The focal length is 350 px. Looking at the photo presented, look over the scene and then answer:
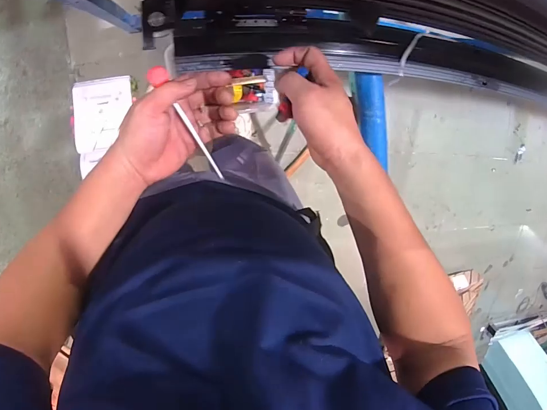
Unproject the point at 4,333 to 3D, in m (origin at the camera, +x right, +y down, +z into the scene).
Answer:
(-0.237, 0.114, 0.229)

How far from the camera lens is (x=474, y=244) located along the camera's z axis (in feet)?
6.004

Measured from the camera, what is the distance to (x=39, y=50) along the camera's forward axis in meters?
0.962

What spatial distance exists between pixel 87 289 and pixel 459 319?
387 millimetres

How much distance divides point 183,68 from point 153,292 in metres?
0.313

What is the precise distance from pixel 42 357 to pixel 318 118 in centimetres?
35.2

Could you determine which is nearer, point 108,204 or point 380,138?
point 108,204

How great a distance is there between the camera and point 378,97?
0.576 metres

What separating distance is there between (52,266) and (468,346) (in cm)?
42.4

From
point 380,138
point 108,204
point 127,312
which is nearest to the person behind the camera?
point 127,312

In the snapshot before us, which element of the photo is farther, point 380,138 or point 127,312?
point 380,138

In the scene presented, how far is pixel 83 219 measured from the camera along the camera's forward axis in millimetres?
304

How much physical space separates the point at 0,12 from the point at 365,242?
4.557 feet

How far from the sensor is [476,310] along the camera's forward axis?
2.168 meters

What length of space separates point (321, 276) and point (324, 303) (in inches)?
1.11

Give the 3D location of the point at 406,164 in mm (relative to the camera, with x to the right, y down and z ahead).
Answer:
(614, -191, 1524)

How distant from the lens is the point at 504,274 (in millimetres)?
2034

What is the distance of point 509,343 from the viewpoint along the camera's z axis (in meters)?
2.234

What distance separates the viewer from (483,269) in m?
1.948

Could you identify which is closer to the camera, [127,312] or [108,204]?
[127,312]

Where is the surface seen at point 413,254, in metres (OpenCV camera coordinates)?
(0.143, 0.046, 0.332)

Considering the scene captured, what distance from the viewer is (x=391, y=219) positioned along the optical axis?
1.107 ft

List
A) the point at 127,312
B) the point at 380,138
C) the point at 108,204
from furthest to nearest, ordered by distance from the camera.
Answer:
the point at 380,138 → the point at 108,204 → the point at 127,312
